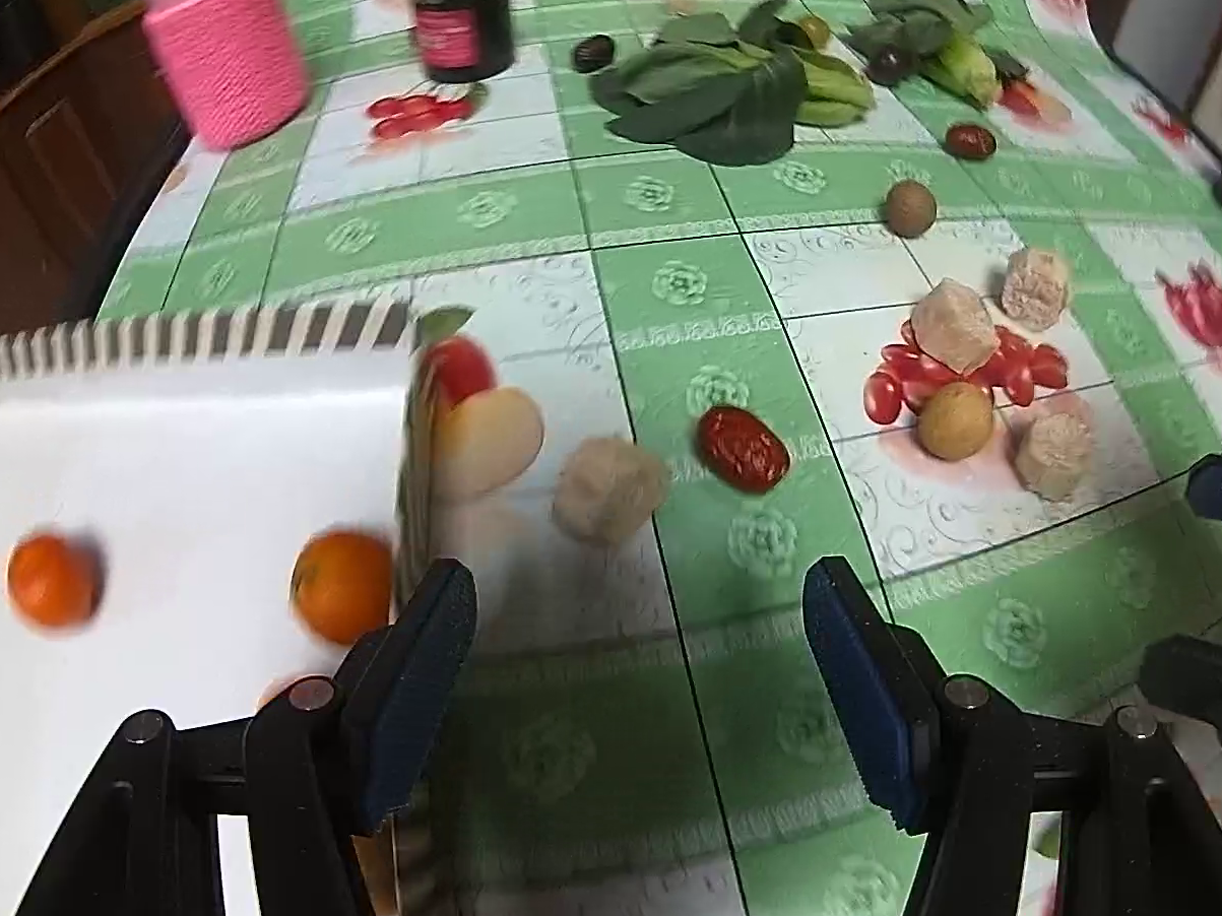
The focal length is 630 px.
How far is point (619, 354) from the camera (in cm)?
20.4
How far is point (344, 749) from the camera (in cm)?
6.6
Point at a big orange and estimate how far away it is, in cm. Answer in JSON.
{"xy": [343, 571], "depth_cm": 12.8}
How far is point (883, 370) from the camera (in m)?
0.202
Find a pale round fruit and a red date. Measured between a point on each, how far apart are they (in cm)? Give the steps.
Pale round fruit: at (959, 419), depth ≈ 16.9 cm
Red date: at (738, 447), depth ≈ 16.9 cm
Gap in the image plane ≈ 6.9 cm
Depth gap = 16.9 − 16.9 = 0.0 cm
Straight-line distance = √(gap in the image plane² + depth gap²) = √(6.9² + 0.0²) = 6.9 cm
